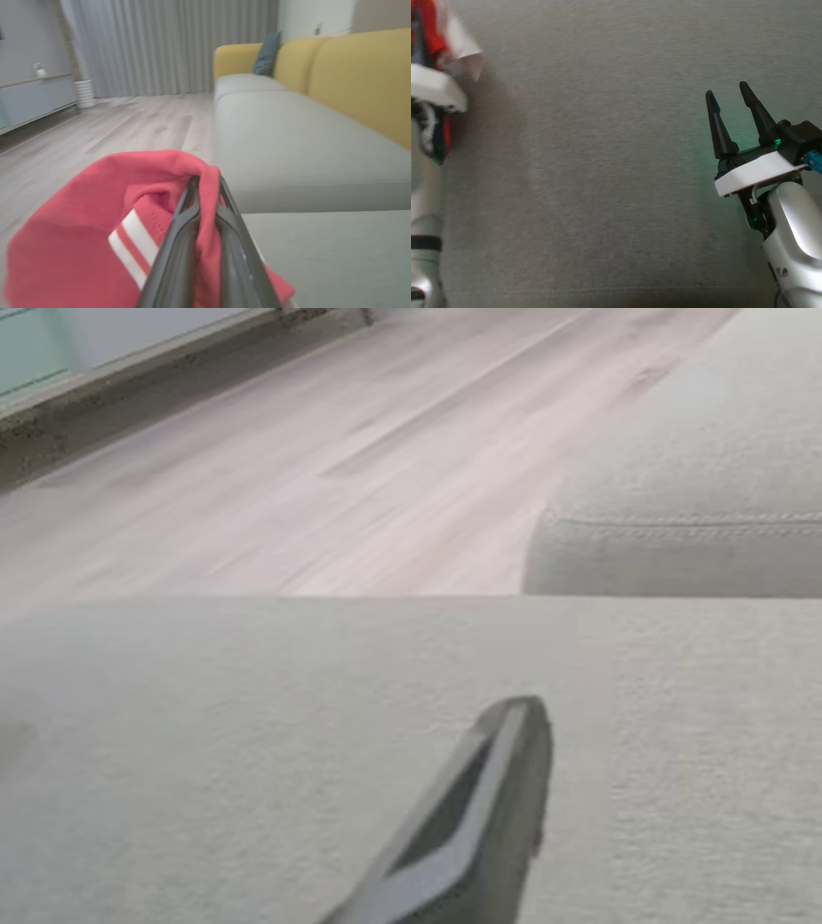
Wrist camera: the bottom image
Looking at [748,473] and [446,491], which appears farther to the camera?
[446,491]

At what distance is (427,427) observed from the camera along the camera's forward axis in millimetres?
2128

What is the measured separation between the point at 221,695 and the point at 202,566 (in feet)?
4.42

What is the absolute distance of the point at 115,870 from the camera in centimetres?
32.4

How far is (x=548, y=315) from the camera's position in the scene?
2839mm

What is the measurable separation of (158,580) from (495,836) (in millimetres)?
1691

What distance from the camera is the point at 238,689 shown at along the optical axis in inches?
16.35

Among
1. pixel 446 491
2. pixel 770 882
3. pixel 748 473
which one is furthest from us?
pixel 446 491

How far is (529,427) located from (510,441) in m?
0.07

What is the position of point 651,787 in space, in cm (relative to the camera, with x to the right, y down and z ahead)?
(6.1, 4.5, 27.1)

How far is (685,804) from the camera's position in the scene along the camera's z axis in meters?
0.26

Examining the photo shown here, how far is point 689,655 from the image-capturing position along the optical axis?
337 millimetres

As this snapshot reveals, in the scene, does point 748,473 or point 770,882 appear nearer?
point 770,882

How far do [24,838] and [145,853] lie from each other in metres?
0.05

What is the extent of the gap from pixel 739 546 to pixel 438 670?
22.1 centimetres

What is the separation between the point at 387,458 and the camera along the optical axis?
2.00m

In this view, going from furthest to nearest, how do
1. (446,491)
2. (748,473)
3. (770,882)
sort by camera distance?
(446,491), (748,473), (770,882)

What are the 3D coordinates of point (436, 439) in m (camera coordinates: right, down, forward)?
(0.051, -0.332, 2.057)

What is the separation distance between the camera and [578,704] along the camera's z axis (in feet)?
1.07

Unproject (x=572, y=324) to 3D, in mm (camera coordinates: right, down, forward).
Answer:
(396, -739, 2675)

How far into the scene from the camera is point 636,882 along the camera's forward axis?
0.24 metres

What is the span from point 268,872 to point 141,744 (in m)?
0.12

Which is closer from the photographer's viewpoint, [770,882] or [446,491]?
[770,882]
